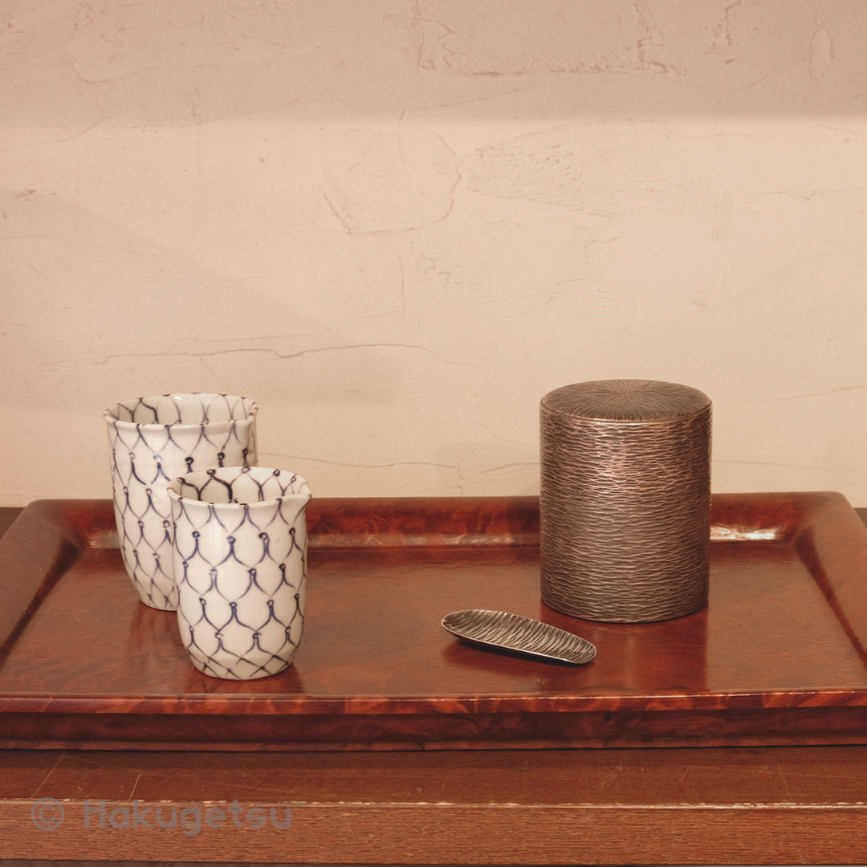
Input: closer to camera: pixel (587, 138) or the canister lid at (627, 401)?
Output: canister lid at (627, 401)
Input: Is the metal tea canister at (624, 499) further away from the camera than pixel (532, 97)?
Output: no
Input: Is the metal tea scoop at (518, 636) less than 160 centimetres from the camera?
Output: yes
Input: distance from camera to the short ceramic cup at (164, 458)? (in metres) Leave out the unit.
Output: 0.772
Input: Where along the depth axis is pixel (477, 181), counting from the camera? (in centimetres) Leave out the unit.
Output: 98.0
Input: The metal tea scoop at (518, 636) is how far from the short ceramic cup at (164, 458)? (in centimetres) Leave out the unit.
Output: 18.3
